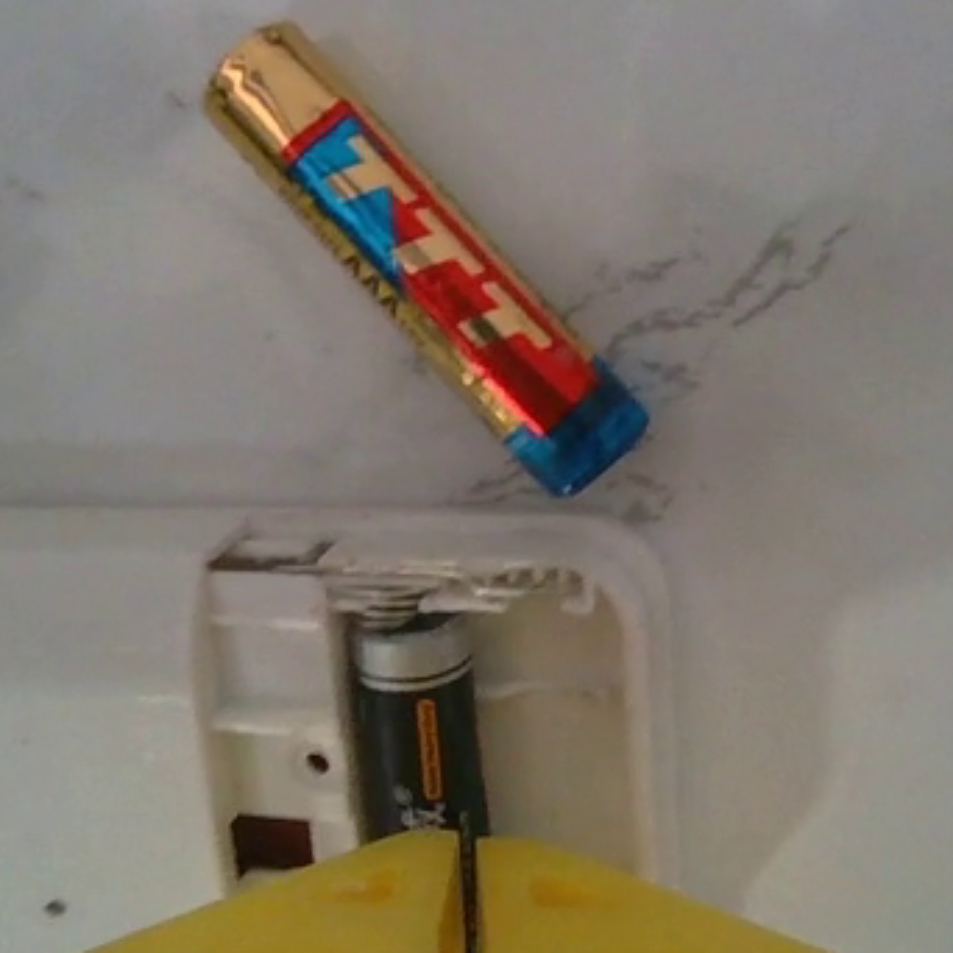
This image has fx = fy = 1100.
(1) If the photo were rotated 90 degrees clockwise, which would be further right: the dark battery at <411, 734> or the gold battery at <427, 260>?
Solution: the gold battery
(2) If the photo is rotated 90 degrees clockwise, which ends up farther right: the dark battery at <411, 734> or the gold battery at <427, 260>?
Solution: the gold battery
